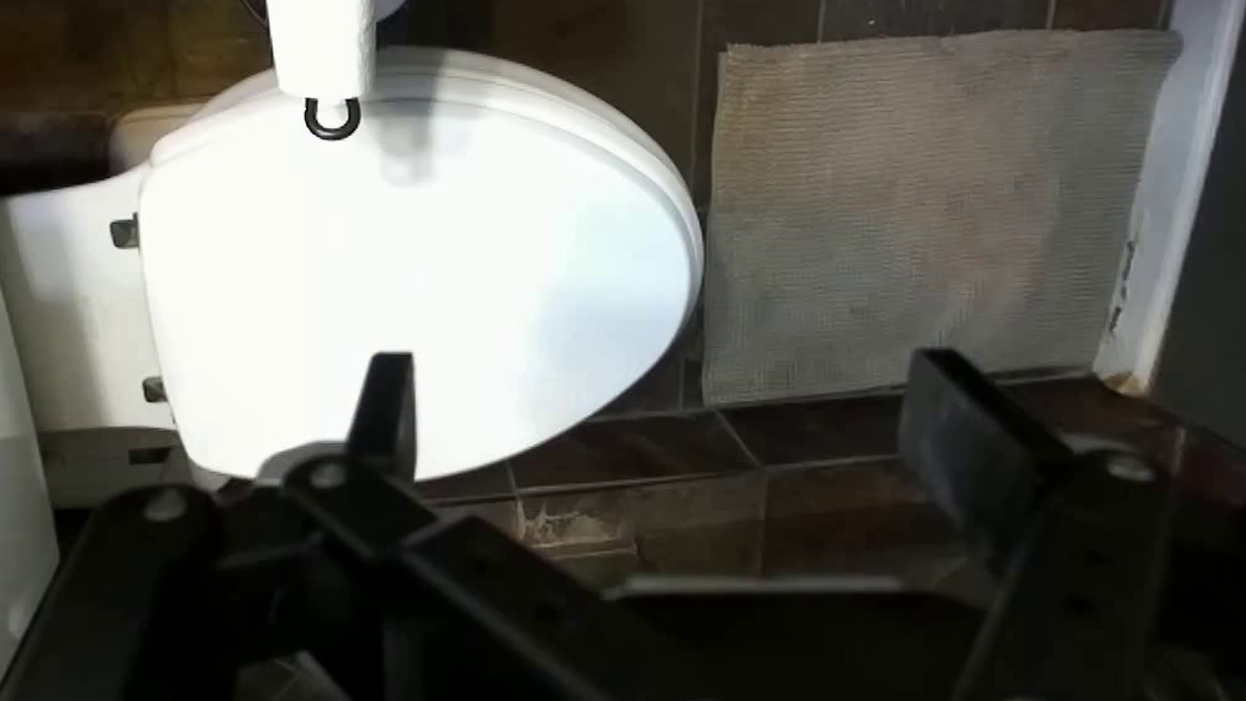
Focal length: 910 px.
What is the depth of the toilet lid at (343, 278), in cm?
72.5
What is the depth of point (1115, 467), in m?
0.117
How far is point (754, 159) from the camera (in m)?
1.122
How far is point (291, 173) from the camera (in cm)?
66.5
